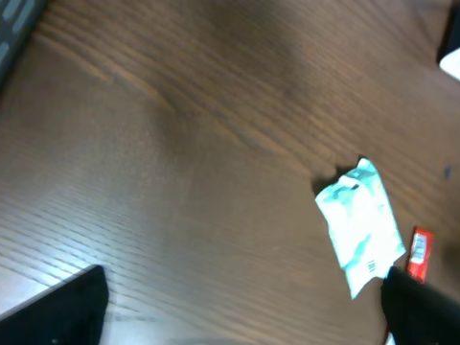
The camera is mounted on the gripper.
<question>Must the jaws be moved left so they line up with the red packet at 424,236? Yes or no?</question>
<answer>No.</answer>
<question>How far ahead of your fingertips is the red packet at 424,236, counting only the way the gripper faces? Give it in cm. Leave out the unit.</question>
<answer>23.9</answer>
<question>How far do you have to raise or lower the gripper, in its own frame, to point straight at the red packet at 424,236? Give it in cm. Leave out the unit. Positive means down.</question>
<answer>16.6</answer>
